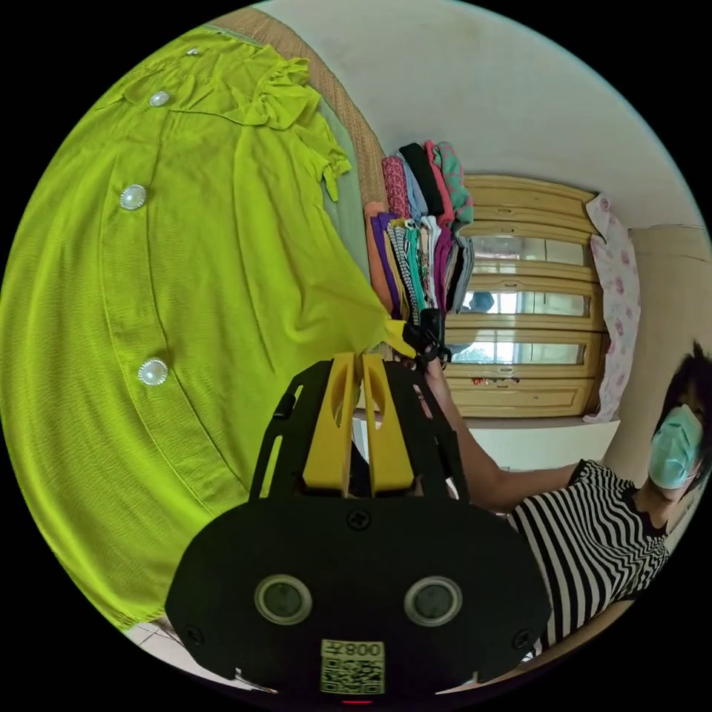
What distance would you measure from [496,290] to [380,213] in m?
1.278

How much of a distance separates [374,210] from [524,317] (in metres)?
1.524

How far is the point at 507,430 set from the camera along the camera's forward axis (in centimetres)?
163.9

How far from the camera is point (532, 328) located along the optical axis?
1.356m

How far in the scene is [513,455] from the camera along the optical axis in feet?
5.540

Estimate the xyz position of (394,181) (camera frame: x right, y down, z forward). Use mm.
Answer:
(197, -965, 850)

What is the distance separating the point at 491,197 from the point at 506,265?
53.7cm

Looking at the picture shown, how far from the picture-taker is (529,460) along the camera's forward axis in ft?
5.363

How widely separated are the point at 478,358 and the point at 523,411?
0.784 meters

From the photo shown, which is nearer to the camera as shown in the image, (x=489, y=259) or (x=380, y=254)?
(x=380, y=254)

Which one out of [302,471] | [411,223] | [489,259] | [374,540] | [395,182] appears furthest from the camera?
[489,259]

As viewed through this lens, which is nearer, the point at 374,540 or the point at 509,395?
the point at 374,540

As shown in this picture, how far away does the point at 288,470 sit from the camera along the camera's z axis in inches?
2.52

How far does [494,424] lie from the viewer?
1718 mm

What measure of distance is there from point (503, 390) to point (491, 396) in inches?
4.90

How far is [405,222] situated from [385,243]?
0.122 m

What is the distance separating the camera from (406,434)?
0.077m

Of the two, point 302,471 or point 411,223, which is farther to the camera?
point 411,223

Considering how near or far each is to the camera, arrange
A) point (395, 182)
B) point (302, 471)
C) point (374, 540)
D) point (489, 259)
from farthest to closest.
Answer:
point (489, 259)
point (395, 182)
point (302, 471)
point (374, 540)

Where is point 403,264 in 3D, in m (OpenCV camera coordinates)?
(0.152, -0.326, 0.636)

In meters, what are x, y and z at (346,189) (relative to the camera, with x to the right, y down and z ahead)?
(-0.032, -0.493, 0.472)

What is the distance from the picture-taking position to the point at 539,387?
1.482 metres

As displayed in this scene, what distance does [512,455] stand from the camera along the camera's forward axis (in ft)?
5.564
